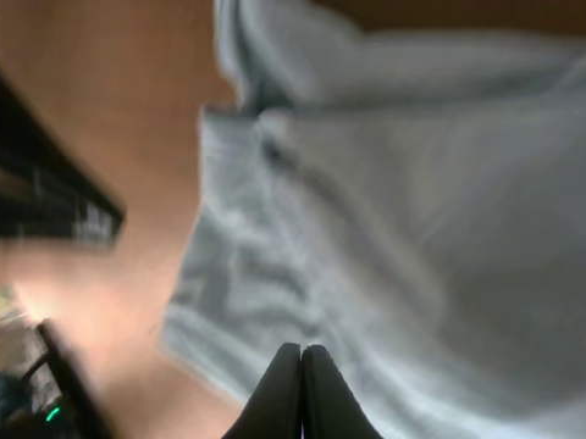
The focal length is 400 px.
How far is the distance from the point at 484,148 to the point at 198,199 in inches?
7.63

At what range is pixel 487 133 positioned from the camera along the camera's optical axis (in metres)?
0.140

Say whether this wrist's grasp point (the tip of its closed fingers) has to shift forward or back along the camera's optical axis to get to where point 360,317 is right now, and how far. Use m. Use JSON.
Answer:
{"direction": "forward", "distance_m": 0.076}

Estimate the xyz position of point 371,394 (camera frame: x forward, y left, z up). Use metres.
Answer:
(0.175, -0.035, -0.078)

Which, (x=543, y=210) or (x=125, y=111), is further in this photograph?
(x=125, y=111)

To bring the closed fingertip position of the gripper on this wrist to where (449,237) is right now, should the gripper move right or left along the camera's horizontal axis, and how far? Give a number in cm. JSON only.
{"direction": "right", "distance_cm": 5.8}

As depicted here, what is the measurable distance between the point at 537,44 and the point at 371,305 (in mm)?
112

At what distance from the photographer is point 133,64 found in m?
0.345

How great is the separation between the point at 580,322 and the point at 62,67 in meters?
0.568

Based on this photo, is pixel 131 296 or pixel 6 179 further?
pixel 131 296

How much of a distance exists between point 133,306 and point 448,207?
315 mm

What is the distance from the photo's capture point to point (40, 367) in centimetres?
53.4

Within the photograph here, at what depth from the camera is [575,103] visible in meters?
0.121

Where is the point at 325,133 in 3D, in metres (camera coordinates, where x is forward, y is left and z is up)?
(0.178, -0.015, 0.039)

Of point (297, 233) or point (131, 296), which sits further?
point (131, 296)

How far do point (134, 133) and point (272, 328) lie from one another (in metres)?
0.230

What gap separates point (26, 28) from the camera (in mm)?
606

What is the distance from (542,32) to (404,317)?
112mm

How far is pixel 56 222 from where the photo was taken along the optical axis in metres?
0.149

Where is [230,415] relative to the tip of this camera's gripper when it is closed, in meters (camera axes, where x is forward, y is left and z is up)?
(0.173, 0.044, -0.098)

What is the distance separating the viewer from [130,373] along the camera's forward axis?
38.8 cm

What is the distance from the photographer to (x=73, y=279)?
1.642 ft

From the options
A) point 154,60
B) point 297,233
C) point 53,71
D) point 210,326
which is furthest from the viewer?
point 53,71

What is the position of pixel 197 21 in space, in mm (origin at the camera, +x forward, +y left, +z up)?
(271, 66, 136)

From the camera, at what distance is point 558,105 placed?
12.4 cm

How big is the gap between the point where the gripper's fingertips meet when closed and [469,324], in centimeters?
8.1

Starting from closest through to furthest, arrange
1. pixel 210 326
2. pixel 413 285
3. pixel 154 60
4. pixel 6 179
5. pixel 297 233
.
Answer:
pixel 6 179
pixel 413 285
pixel 297 233
pixel 210 326
pixel 154 60
